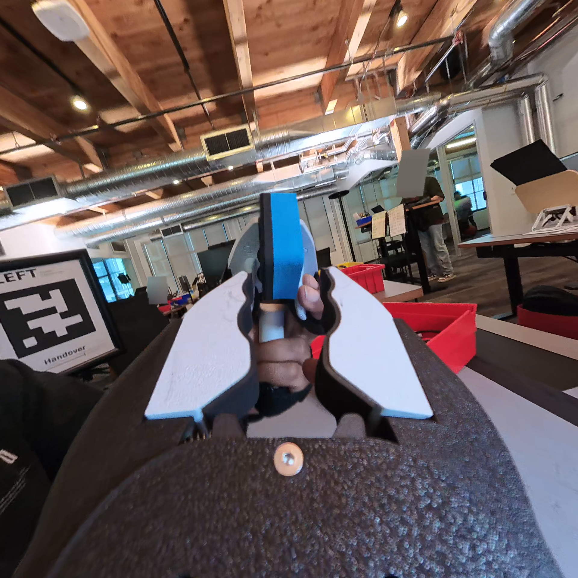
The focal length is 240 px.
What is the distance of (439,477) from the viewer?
4.7 centimetres

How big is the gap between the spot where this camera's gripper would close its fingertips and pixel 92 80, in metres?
3.948

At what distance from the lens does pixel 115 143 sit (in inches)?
145.81

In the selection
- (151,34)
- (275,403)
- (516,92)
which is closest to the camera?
(275,403)

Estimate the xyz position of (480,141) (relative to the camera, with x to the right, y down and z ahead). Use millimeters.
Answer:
(3243, -2498, 4110)

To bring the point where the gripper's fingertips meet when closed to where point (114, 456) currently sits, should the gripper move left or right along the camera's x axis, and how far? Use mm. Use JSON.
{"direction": "left", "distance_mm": 38}

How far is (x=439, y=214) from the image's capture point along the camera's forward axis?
3349 millimetres

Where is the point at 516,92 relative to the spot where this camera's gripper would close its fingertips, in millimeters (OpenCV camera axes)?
(3385, -2906, 3459)

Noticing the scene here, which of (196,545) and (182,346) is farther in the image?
(182,346)

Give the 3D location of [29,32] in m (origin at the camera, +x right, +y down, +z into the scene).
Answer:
(-2.180, -2.157, 2.040)

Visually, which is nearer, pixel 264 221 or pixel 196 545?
pixel 196 545

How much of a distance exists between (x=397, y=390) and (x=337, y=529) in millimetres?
36

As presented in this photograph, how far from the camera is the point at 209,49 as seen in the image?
267.6 centimetres

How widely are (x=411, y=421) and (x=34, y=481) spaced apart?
415mm

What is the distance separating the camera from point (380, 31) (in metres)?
3.107

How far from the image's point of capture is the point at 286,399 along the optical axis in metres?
0.198

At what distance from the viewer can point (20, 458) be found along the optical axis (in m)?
0.272

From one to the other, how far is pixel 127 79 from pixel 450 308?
3.437 metres

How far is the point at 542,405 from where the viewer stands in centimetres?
33.1

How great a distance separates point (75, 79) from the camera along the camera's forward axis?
2555mm

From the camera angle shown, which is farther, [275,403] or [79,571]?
[275,403]

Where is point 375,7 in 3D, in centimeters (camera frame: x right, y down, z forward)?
(97.9, -317.8, 273.4)

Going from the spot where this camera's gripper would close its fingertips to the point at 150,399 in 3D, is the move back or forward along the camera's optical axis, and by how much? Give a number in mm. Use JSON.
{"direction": "back", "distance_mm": 79}

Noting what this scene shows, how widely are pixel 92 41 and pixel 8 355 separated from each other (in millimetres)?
2702

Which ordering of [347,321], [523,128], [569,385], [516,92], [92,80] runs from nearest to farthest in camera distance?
[347,321], [569,385], [92,80], [516,92], [523,128]

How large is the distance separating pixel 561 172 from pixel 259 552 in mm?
2212

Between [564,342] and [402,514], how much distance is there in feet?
2.089
